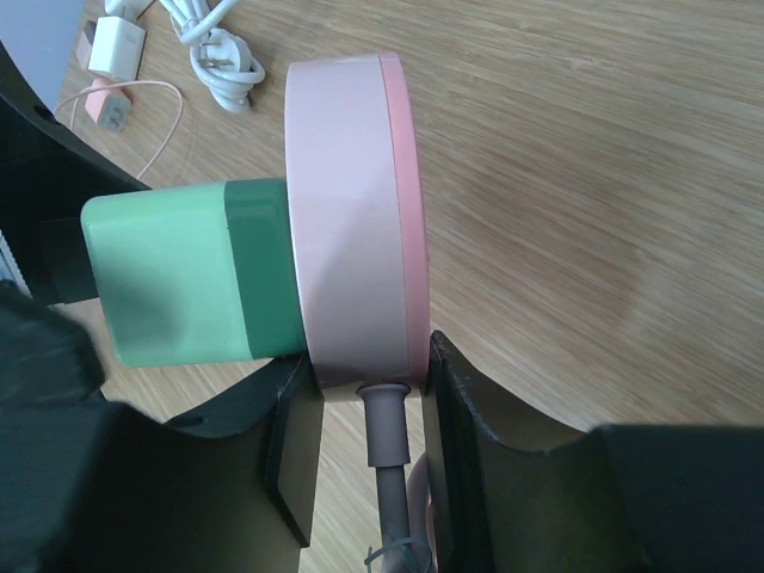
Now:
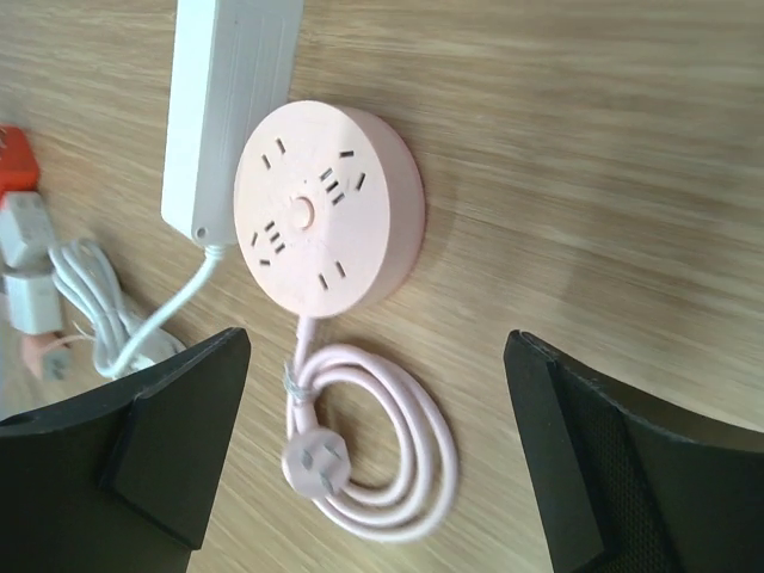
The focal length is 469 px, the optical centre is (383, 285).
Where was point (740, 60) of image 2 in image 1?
out of view
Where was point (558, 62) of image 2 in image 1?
out of view
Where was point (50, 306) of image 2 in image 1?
[131, 54]
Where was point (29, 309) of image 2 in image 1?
[113, 49]
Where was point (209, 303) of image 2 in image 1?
[297, 16]
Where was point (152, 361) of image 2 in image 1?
[234, 44]
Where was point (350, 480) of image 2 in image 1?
hidden
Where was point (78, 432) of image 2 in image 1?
on the gripper
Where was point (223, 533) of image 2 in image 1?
hidden
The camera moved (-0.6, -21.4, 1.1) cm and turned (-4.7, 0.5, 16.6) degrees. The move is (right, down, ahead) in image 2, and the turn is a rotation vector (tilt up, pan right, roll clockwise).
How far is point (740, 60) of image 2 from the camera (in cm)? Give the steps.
Match in image 1: out of view, so can't triangulate
Depth: about 14.0 cm
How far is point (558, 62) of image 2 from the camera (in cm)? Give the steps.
Match in image 1: out of view, so can't triangulate
Depth: about 16.9 cm
